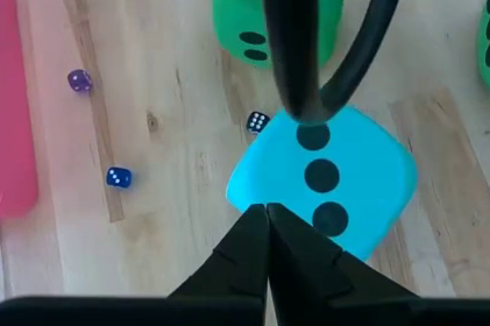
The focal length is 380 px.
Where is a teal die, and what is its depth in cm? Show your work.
Pixel: (324, 176)
Endpoints: (258, 135), (394, 220)
Span in the image = √((394 − 258)² + (220 − 135)²) = 160 px
True span ≈ 7.8 cm
Depth = focal length × true span ÷ span in the image = 380 × 7.8 ÷ 160 = 18.5 cm
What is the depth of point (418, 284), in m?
0.24
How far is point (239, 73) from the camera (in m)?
0.29
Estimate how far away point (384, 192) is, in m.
0.18
